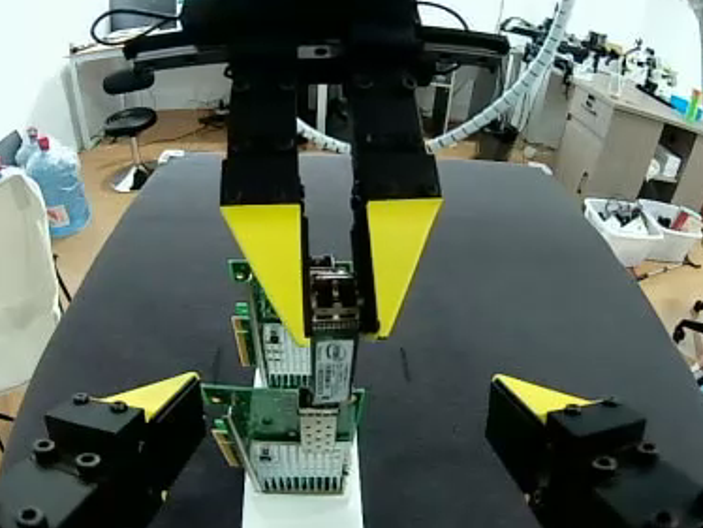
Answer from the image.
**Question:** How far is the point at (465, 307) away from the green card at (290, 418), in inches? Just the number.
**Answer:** 10.7

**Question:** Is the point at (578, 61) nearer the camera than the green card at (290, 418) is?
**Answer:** No

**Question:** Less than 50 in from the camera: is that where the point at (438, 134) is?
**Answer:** No

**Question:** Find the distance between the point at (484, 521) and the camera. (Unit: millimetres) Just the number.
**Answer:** 227

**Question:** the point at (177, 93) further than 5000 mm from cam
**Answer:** No

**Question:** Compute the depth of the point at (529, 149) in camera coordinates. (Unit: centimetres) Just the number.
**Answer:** 256.6

